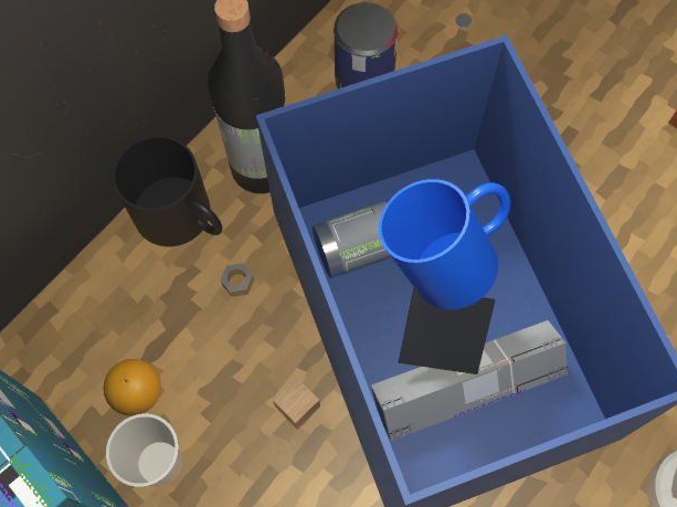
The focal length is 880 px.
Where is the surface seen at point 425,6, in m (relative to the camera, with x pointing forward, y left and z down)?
(1.143, -0.114, -0.323)

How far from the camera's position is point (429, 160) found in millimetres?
1043

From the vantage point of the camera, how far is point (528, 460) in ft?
2.396

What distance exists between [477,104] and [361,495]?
436 millimetres

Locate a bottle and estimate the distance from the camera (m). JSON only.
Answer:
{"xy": [243, 92], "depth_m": 0.855}

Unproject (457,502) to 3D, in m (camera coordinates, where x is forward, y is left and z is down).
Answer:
(0.888, -0.121, 0.251)

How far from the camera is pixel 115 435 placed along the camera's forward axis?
0.856 m

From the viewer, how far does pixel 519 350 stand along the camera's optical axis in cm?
90.9

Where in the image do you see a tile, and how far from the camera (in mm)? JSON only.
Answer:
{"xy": [445, 335], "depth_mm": 878}

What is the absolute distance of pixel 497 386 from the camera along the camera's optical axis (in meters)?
0.911

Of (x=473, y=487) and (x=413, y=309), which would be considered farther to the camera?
(x=413, y=309)

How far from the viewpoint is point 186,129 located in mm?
1134

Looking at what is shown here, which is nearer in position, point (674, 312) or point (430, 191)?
point (430, 191)

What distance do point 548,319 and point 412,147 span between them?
0.246 metres

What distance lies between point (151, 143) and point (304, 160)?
0.176 meters

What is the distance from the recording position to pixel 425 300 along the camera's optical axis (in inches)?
33.53

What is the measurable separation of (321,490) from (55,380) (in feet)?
1.034

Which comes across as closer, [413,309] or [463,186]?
[413,309]

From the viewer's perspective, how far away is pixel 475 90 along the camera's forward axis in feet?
3.041

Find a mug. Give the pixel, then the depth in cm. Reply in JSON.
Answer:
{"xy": [433, 230], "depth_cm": 86.2}
